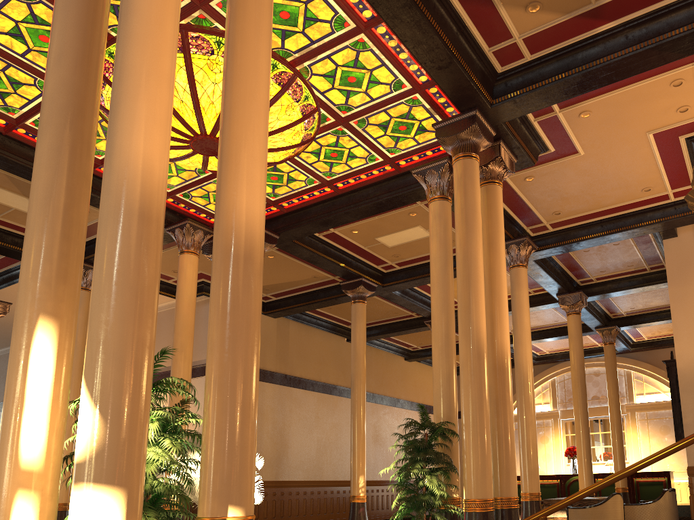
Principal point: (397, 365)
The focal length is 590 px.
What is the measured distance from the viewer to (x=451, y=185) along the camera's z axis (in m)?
9.03

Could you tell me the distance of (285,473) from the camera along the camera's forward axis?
16506 millimetres

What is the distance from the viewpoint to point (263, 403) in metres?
16.1

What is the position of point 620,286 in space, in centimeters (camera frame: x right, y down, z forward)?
(580, -201, 1513)

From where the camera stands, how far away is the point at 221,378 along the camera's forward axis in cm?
380

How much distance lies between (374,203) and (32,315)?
7.26 meters

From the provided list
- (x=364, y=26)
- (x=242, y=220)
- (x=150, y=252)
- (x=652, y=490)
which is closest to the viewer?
(x=150, y=252)

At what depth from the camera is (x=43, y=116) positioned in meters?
3.91

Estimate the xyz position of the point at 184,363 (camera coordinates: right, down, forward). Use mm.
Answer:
(-3658, -17, 10324)

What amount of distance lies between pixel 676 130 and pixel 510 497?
5972mm

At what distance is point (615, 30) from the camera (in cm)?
677

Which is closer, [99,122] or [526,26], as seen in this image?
[526,26]

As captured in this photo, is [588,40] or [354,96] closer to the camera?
[588,40]

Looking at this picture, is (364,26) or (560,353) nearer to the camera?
(364,26)

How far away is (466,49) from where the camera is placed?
6.93m

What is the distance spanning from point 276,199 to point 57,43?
6.60 m

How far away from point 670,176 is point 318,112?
6.16 metres

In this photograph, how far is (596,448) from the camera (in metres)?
22.8

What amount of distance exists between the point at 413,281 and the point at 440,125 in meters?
6.27

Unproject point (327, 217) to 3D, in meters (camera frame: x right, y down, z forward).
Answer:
(-1.23, -2.67, 10.68)

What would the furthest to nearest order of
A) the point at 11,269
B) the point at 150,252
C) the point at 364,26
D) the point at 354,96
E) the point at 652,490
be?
the point at 652,490 > the point at 11,269 > the point at 354,96 > the point at 364,26 > the point at 150,252

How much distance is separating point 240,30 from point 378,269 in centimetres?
978

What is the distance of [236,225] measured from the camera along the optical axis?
4015mm
